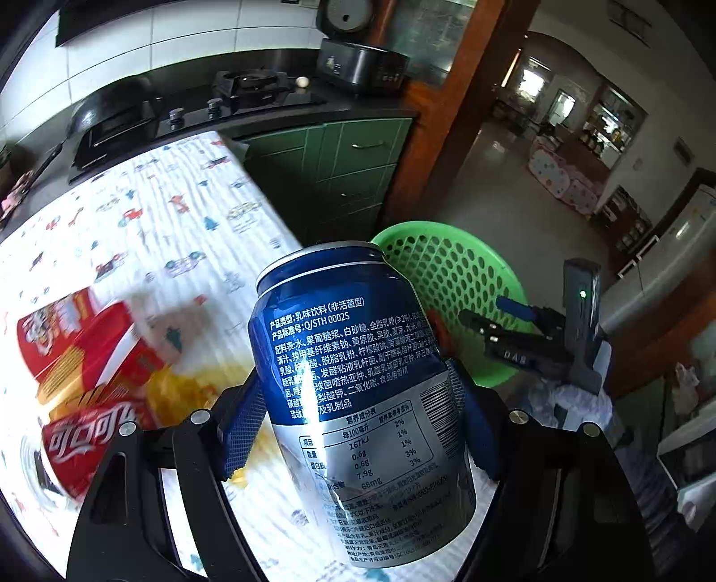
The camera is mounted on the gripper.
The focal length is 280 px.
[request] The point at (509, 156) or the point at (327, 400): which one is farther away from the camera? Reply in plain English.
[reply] Comparing the point at (509, 156) with the point at (327, 400), the object at greater depth is the point at (509, 156).
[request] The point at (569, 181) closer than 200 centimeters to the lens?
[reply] No.
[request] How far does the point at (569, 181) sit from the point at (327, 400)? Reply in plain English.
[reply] The point at (569, 181) lies at a distance from the point at (327, 400) of about 388.8 centimeters.
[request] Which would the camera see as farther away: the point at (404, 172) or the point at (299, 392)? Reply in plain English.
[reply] Out of the point at (404, 172) and the point at (299, 392), the one further from the camera is the point at (404, 172).
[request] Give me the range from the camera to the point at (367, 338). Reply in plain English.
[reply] The depth at the point at (367, 338) is 8.7 centimeters.
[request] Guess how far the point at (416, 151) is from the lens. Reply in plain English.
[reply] From the lens, the point at (416, 151) is about 98.8 centimeters away.
